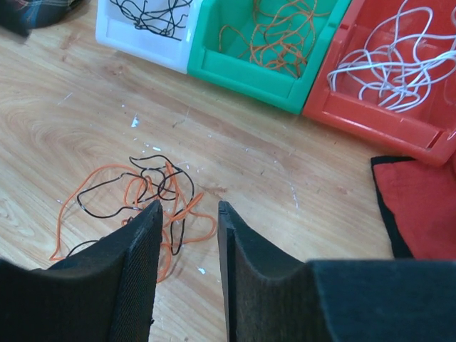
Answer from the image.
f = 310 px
1. tool tip to the plaid cloth near (49, 16), distance please
(1) 21.0 cm (2) 38.7 cm (3) 11.4 cm
(2) 38.7 cm
